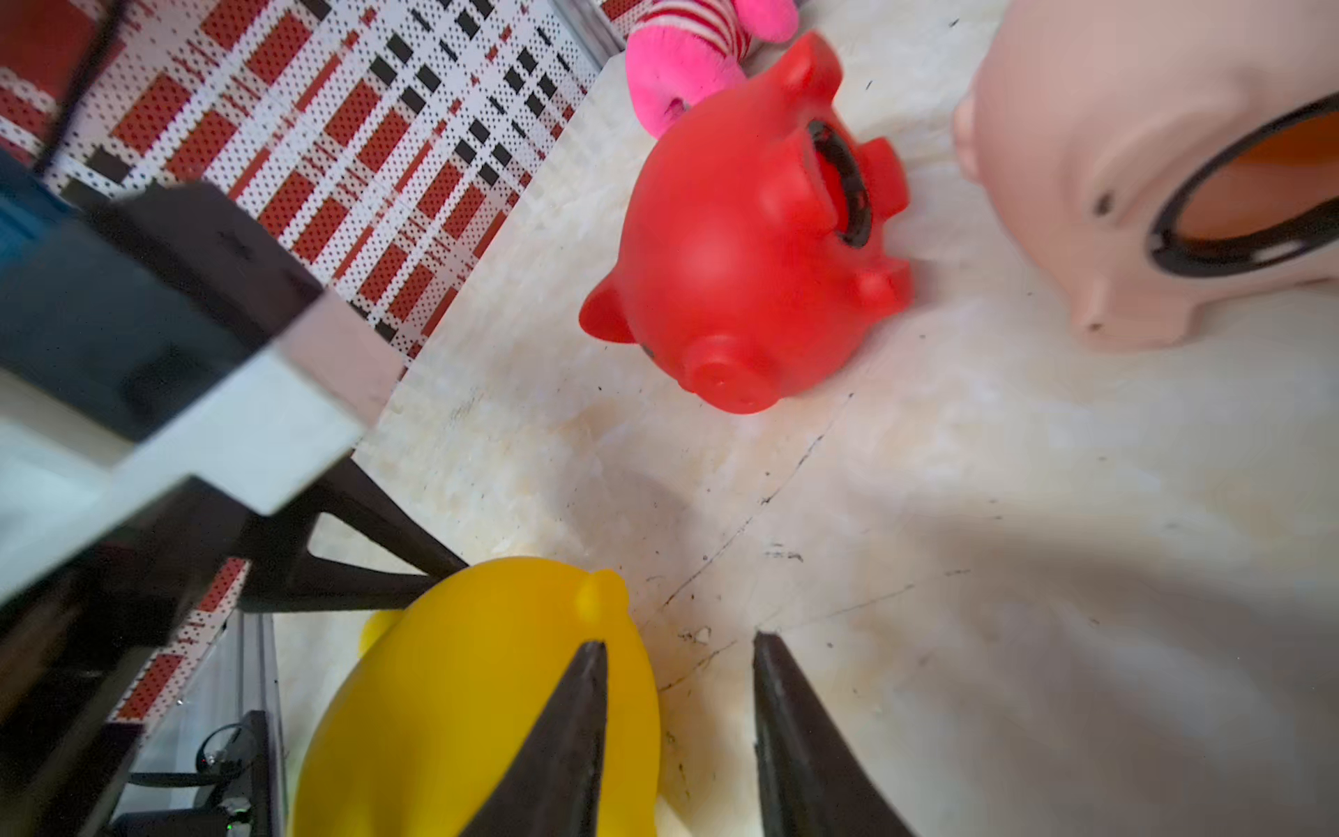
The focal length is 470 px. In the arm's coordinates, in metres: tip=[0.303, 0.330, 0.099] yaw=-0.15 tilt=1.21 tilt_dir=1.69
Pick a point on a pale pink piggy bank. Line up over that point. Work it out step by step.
Pale pink piggy bank: pixel (1146, 120)
Where the gripper would land: (830, 726)
Error right in the image ~ 0.115 m
Error up in the image ~ 0.083 m
Image right, in the arm's axes = (cos(yaw), sin(yaw)) = (cos(-0.15), sin(-0.15)) = (0.989, -0.149)
Image up, in the arm's axes = (-sin(yaw), cos(yaw)) = (0.149, 0.989)
Move = error right * image right + error up * image up = 0.115 * (0.989, -0.149) + 0.083 * (0.149, 0.989) = (0.126, 0.065) m
New position = tip + move = (0.303, 0.330) + (0.126, 0.065) = (0.429, 0.395) m
Distance to move = sqrt(0.126**2 + 0.065**2) = 0.142 m
Lined up to begin with (within 0.02 m)? 0.142 >= 0.02, so no
